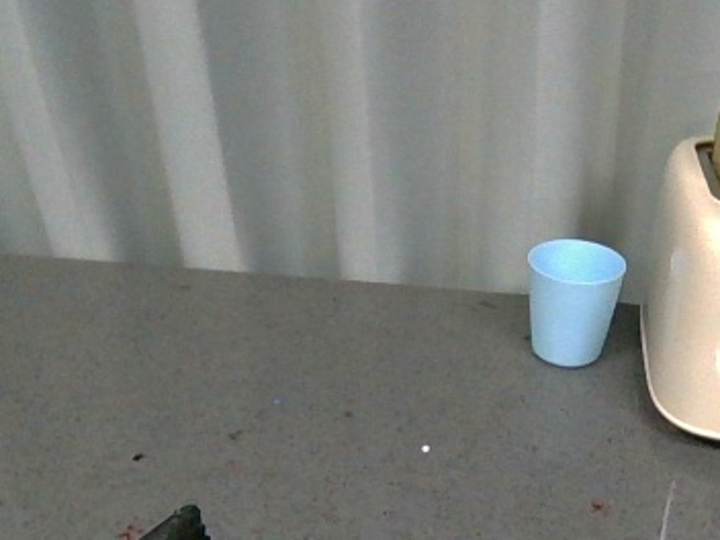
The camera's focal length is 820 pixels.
Is it the spot at pixel (193, 213) or the spot at pixel (78, 383) that's farther from the camera? Use a full sentence.
Of the two, the spot at pixel (193, 213) and the spot at pixel (78, 383), the farther is the spot at pixel (193, 213).
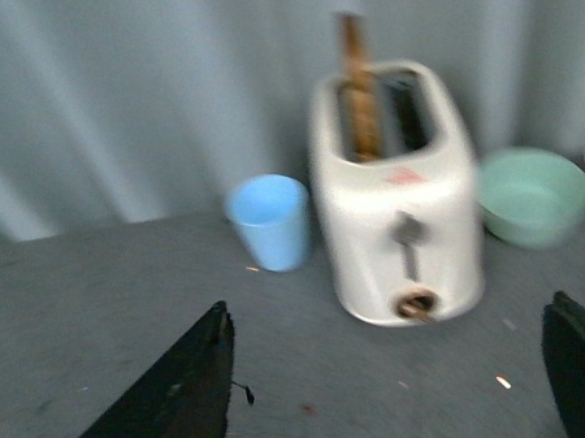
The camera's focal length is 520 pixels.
Is it the spot at pixel (116, 241) or the spot at pixel (486, 96) that's farther from the camera? Use a full sentence.
Of the two, the spot at pixel (116, 241) and the spot at pixel (486, 96), the farther is the spot at pixel (116, 241).
